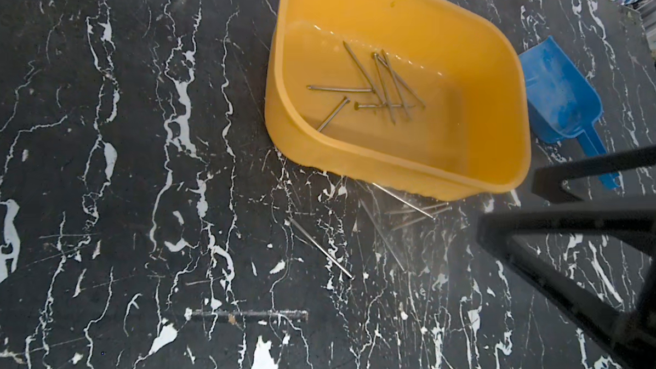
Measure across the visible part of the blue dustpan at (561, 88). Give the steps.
Physical span ~ 12.5 cm
Opposite edges: (554, 40), (570, 138)
Span in the image = sqrt((570 - 554)**2 + (138 - 40)**2) = 99 px
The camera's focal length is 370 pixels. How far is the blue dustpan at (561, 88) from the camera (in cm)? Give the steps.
Depth = focal length * physical span / span in the image = 370 * 12.5 / 99 = 46.7 cm
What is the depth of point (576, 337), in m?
0.383
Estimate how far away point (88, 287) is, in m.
0.248
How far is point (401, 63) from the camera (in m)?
0.376
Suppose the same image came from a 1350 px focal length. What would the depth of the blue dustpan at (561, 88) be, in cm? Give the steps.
Depth = focal length * physical span / span in the image = 1350 * 12.5 / 99 = 170.5 cm
